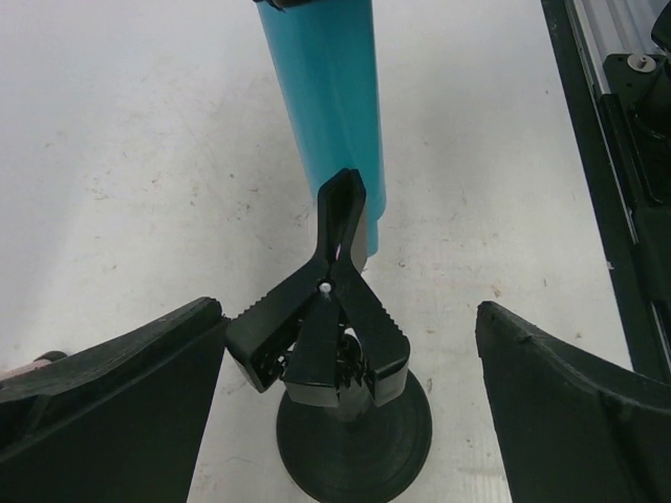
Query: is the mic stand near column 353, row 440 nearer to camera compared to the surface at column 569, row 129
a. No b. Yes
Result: b.
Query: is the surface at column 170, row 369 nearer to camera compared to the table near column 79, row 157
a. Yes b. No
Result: a.
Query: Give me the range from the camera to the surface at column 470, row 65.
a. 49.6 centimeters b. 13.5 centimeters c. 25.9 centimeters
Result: a.
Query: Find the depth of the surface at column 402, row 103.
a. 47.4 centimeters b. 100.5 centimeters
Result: a.
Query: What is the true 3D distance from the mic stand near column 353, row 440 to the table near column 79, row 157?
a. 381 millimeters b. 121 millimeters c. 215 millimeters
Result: a.
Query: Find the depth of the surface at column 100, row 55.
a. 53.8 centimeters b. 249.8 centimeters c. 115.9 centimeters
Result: a.
